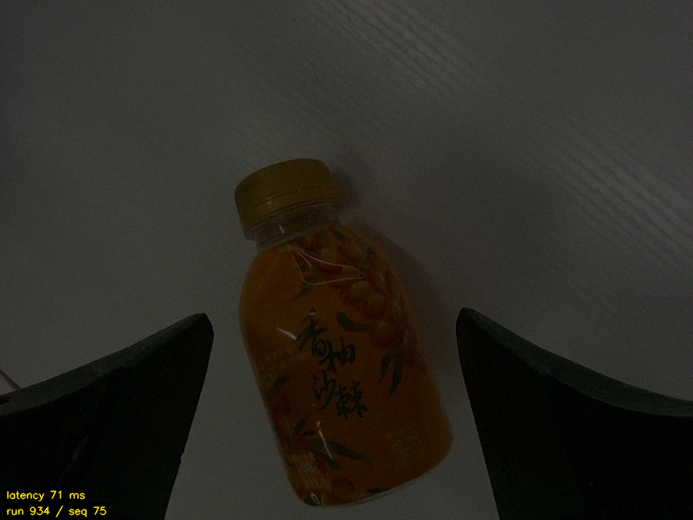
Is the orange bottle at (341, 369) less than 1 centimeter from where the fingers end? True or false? false
